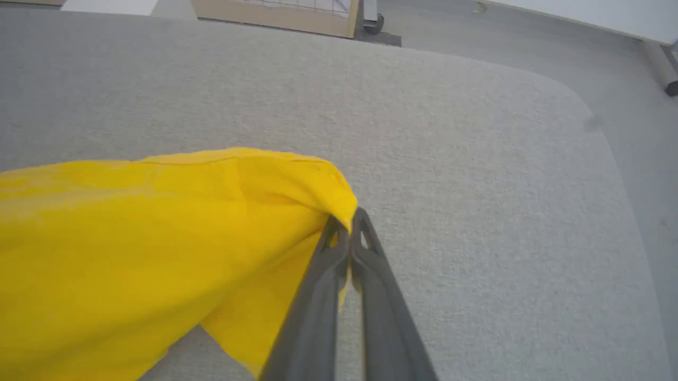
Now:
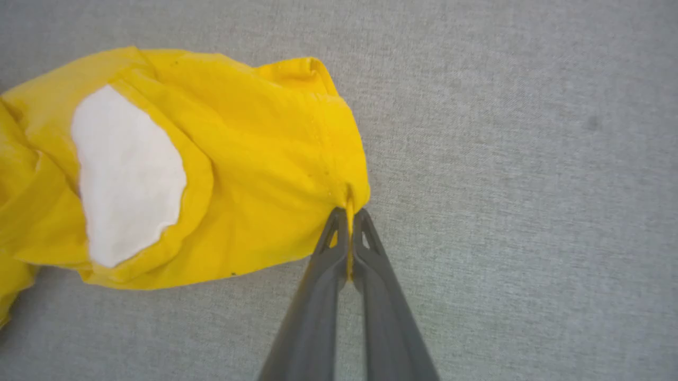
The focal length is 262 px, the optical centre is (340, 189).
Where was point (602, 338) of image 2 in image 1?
out of view
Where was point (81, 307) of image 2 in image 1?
out of view
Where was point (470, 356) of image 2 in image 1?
out of view
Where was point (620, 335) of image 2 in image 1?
out of view
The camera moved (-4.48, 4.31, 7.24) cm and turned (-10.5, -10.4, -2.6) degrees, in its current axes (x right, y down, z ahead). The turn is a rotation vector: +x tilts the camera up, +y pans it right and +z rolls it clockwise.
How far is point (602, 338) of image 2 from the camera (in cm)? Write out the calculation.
In image 1: out of view, so can't triangulate
Estimated depth ≈ 12.6 cm
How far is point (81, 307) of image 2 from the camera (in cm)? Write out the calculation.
In image 1: out of view, so can't triangulate
Estimated depth ≈ 13.7 cm
